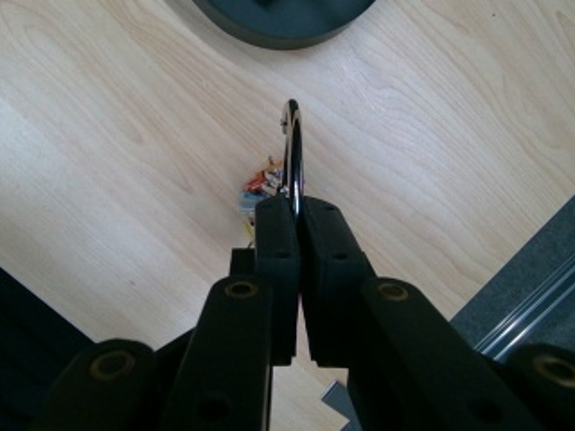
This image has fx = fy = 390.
For this photo, is pixel (x=90, y=324) or pixel (x=326, y=354) closer to the camera?
pixel (x=326, y=354)
Report the depth value at pixel (x=448, y=406).
approximately 4.8 centimeters
Estimate depth: pixel (x=248, y=61).
approximately 27.6 centimeters
Report the depth value at pixel (x=239, y=85).
approximately 27.7 centimeters
For pixel (x=40, y=106) and pixel (x=367, y=288), which is farther from the camera?
pixel (x=40, y=106)
